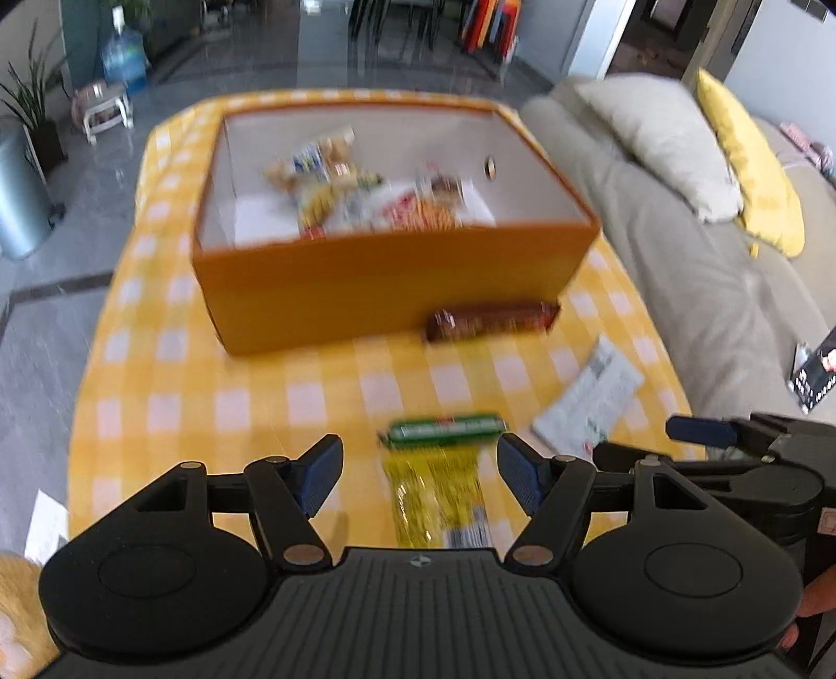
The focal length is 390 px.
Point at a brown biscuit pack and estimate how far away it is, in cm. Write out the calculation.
Location: (491, 320)
Edges: (490, 303), (493, 335)
Apparent size = √((493 - 490)² + (335 - 303)²) = 32 px
Real size ≈ 2.8 cm
Depth = focal length · real size / apparent size = 390 · 2.8 / 32 = 34.1 cm
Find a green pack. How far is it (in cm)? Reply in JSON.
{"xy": [447, 430], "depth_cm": 26.2}
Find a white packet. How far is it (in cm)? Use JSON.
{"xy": [588, 402], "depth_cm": 30.5}
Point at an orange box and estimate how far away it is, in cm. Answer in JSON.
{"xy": [387, 282], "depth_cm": 25.8}
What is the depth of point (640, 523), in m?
0.063
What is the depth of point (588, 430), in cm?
29.3
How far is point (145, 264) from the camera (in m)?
0.310
